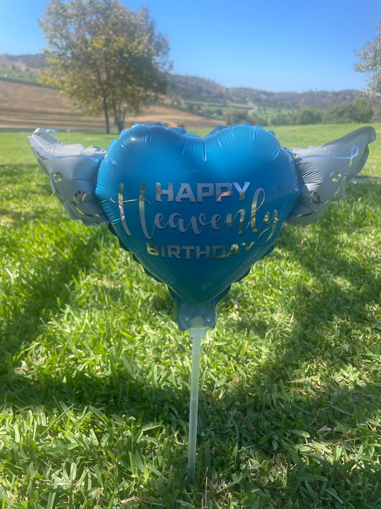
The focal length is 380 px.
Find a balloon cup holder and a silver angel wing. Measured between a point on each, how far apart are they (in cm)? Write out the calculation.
Balloon cup holder: pixel (197, 318), depth ≈ 43.9 cm
Silver angel wing: pixel (328, 172), depth ≈ 40.1 cm
Offset across the image ≈ 21.3 cm
Depth offset = 43.9 - 40.1 = 3.8 cm
Distance = √(offset across the image² + depth offset²) = √(21.3² + 3.8²) = 21.6 cm
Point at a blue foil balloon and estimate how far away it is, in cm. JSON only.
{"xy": [196, 202], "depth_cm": 36.0}
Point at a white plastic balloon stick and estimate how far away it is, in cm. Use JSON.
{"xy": [196, 332], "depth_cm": 44.0}
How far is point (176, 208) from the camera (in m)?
0.362
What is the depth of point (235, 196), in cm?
36.4
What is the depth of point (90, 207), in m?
0.426
